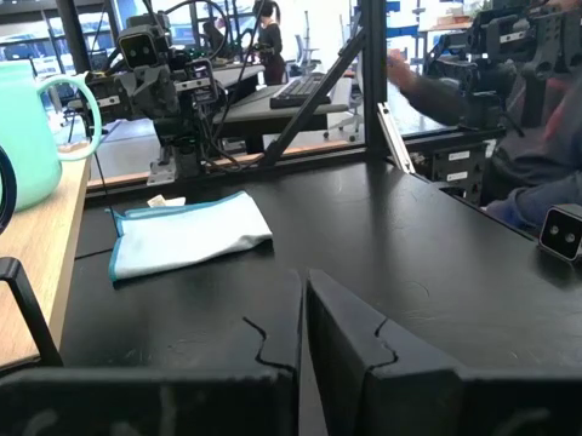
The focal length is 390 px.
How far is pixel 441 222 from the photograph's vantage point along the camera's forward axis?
0.498 m

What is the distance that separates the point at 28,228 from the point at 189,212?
34.5 cm

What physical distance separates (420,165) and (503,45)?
24.6 cm

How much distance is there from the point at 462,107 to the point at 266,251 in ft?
1.940

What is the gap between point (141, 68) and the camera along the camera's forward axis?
0.510 metres

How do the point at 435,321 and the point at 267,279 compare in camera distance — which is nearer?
the point at 435,321

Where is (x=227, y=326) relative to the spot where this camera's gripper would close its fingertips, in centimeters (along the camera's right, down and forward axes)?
(-6.2, 7.8, 24.3)

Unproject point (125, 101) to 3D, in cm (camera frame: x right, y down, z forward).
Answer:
(-21.9, -15.4, 50.6)

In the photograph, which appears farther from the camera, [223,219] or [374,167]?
[374,167]

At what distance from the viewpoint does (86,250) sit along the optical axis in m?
0.515

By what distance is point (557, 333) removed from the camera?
0.314 metres

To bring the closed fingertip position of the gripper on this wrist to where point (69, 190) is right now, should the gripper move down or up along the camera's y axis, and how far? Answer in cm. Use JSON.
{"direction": "up", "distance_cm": 4.1}

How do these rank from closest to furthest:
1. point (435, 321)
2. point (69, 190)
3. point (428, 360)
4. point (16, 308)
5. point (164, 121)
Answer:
point (428, 360), point (16, 308), point (69, 190), point (435, 321), point (164, 121)

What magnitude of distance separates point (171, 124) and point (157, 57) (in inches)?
6.43

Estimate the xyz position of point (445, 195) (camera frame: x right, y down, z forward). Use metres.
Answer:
(0.218, -0.032, 0.570)

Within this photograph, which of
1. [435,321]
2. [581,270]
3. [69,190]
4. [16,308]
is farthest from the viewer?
[581,270]

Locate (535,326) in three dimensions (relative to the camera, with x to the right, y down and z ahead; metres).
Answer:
(0.195, 0.087, 0.323)

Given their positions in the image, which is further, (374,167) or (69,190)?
(374,167)

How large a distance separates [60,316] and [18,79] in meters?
0.166

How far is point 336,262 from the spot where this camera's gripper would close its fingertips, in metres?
0.332

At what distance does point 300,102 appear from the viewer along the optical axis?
985 mm

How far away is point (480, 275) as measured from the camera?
392 millimetres

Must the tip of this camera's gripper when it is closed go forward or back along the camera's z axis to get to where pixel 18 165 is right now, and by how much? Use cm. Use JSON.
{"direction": "forward", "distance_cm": 13.0}

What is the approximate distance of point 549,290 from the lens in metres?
0.362

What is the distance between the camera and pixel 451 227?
483 mm

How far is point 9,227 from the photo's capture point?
229 millimetres

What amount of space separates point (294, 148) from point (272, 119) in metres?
0.211
